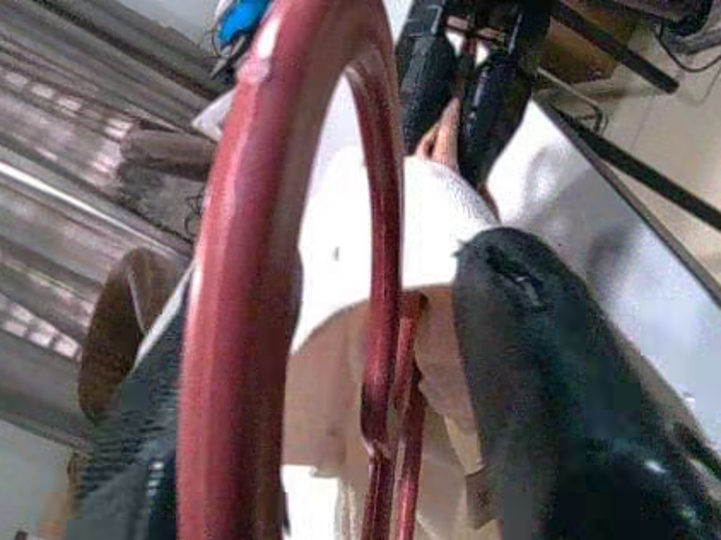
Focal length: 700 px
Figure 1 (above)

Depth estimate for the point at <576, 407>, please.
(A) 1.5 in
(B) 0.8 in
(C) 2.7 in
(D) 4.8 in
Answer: (C)
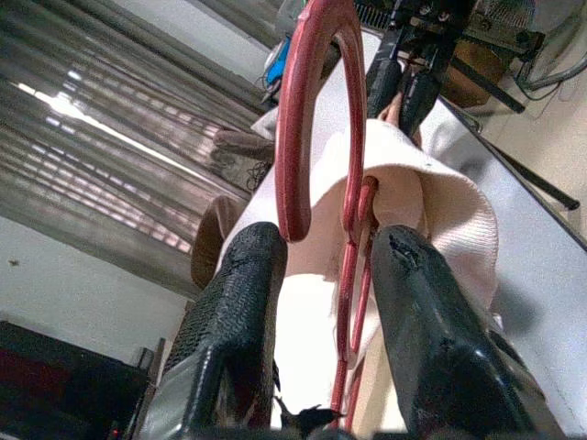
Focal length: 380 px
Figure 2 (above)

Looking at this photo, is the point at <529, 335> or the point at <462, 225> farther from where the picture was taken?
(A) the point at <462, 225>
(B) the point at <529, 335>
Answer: (B)
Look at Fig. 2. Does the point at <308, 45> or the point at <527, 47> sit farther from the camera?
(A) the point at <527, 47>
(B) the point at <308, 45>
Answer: (A)
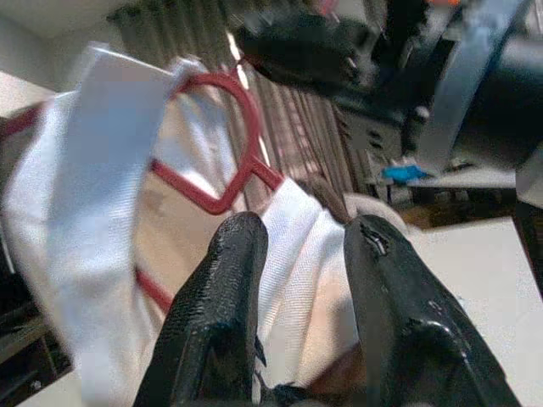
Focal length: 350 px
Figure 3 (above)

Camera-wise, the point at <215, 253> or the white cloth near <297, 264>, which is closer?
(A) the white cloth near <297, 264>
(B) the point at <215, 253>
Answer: (B)
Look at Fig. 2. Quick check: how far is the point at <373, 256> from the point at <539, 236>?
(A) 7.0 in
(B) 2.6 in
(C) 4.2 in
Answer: (A)
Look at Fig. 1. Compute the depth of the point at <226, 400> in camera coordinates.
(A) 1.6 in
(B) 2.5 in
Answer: (B)
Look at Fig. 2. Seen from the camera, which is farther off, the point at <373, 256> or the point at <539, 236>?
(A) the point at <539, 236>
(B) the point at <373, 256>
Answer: (A)
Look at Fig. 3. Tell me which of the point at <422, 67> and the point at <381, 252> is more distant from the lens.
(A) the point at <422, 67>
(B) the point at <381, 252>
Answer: (A)
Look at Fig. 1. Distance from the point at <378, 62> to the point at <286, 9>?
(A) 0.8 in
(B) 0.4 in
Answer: (A)
